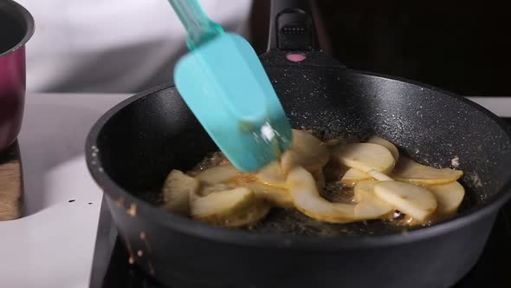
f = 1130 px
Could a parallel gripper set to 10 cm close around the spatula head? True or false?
True.
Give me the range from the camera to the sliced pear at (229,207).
75.3 cm.
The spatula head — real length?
9.1 cm.
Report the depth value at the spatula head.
75.6 cm.
